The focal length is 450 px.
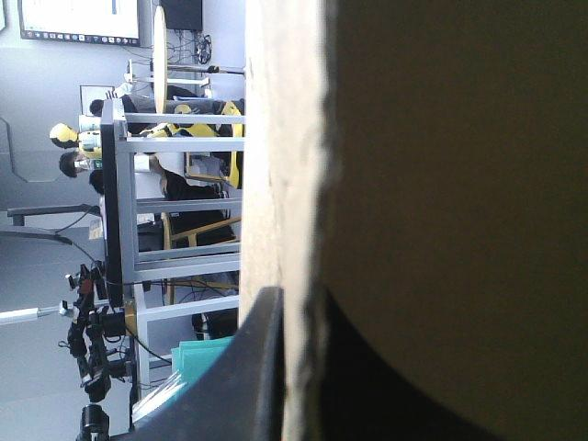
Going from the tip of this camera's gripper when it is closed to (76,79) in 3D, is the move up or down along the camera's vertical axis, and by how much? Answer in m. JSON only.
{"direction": "up", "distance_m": 1.399}

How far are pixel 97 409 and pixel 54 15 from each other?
184.12 inches

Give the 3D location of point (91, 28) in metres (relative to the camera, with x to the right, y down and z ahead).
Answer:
(-2.260, -1.922, 5.218)

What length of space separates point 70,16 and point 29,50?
596mm

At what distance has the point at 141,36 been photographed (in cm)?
535.1

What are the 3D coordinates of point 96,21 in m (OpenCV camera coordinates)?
(-2.200, -2.009, 5.225)

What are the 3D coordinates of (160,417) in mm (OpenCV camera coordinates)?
(-18, 31, 64)

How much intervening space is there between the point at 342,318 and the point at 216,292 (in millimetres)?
3550

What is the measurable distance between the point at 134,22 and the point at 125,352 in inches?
170.34

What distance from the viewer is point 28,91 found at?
5185 millimetres

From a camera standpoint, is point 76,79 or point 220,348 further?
point 76,79

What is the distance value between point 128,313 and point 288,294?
2100mm

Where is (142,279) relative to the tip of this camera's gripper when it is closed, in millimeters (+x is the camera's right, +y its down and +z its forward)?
(-655, 333, 1904)

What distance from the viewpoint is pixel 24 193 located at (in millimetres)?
5283

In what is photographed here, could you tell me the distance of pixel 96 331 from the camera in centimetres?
200.4

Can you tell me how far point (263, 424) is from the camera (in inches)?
2.43

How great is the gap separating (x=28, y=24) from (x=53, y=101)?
85.1 centimetres

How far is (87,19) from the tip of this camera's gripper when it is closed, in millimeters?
5938

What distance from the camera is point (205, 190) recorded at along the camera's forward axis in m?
4.477

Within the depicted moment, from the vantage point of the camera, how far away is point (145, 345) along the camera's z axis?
2031 millimetres

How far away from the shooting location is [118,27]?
208.24 inches

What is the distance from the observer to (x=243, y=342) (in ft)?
0.285

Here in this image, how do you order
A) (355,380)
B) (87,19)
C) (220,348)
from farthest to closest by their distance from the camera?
1. (87,19)
2. (220,348)
3. (355,380)

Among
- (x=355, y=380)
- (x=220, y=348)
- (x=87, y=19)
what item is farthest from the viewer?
(x=87, y=19)

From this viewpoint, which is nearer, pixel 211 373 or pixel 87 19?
pixel 211 373

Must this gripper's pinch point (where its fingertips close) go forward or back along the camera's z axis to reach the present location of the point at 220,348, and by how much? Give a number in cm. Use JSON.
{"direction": "forward", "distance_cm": 160.3}

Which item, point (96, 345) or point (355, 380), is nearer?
point (355, 380)
